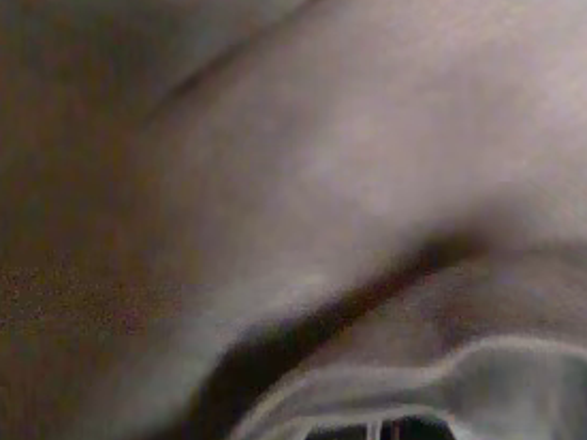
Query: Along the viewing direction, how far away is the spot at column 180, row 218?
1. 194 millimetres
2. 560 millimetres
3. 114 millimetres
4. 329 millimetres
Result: 3.
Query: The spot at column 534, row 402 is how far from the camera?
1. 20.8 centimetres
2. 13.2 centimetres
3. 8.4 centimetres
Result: 2.
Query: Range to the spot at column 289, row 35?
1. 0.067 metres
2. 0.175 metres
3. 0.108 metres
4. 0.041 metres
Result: 3.
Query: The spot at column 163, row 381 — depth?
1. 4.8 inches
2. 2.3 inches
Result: 1.
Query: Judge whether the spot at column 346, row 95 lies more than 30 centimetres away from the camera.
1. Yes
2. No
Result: 2.
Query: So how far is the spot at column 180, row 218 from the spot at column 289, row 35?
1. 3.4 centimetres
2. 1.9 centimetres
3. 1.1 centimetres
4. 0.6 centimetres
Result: 1.
